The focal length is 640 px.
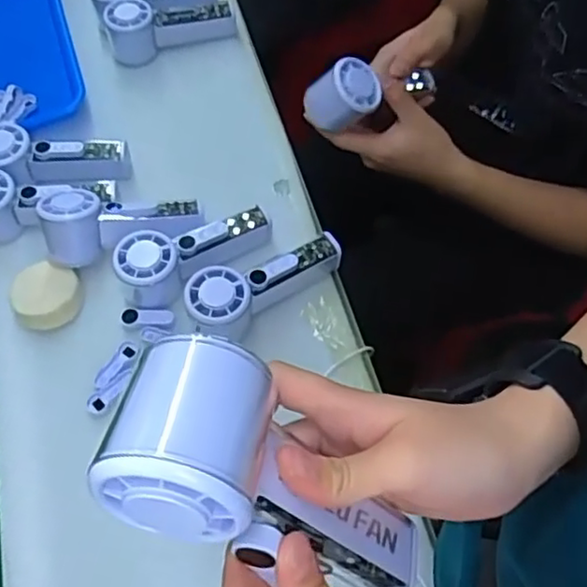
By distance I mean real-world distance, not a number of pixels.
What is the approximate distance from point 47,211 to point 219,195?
208 millimetres

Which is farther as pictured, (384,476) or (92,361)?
(92,361)

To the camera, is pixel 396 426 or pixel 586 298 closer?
pixel 396 426

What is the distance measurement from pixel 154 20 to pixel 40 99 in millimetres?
163

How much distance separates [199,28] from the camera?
761 mm

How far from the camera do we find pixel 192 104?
761 mm

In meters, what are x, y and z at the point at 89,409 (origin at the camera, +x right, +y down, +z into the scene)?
(-0.181, 0.102, 0.573)

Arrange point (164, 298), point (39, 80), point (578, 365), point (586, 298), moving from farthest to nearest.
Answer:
1. point (586, 298)
2. point (39, 80)
3. point (164, 298)
4. point (578, 365)

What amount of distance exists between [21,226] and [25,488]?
260 millimetres

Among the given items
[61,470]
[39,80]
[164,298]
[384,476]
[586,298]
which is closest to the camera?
[384,476]

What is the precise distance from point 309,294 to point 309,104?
0.195 metres

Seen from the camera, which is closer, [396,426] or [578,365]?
[396,426]

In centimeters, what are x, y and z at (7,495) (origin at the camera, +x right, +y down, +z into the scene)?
(-24.0, 16.9, 54.5)

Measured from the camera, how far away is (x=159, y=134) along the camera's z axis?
2.456ft

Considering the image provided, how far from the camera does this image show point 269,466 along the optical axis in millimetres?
250

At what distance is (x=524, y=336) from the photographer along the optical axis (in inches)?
39.02

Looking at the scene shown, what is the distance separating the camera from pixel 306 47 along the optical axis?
44.65 inches

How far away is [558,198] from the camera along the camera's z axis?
2.310 feet

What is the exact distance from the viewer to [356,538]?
10.68 inches

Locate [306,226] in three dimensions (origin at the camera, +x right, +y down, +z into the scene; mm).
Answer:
(13, -71, 672)

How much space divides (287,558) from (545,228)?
1.918 feet

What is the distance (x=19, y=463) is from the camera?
554 mm

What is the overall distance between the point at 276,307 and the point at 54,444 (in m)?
0.230
